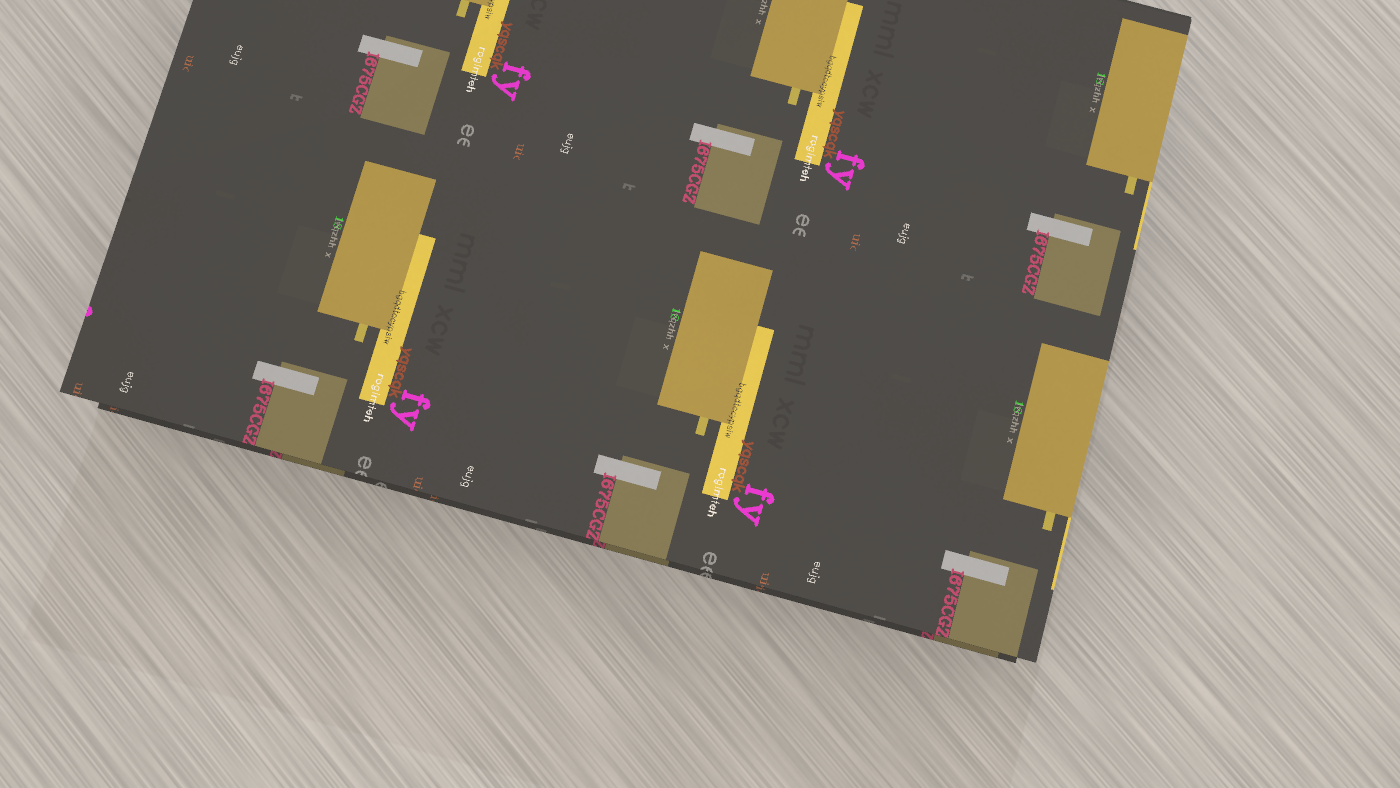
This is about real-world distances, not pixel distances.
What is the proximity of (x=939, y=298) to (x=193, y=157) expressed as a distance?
14.9 centimetres

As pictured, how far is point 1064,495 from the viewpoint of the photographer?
0.325 meters

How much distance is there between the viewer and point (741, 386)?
12.93 inches

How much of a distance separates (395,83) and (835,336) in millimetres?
101

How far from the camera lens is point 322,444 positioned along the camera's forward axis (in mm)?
327

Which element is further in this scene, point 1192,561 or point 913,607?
point 1192,561

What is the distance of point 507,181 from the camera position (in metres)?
0.335

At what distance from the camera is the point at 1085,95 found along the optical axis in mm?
338

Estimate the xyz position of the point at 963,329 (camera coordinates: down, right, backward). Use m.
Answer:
(-0.012, 0.051, -0.330)

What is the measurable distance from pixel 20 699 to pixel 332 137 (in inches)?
5.05

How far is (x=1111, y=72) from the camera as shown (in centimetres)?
33.9

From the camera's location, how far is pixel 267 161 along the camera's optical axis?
33.6 centimetres

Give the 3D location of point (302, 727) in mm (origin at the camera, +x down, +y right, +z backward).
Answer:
(66, -79, -340)

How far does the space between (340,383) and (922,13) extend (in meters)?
0.136

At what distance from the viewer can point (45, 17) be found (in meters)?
0.363

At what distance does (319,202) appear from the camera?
13.16 inches

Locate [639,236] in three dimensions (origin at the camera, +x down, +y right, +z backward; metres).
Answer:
(-0.031, -0.012, -0.333)

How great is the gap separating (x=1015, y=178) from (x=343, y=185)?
13.2 centimetres

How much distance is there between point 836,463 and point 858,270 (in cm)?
3.8
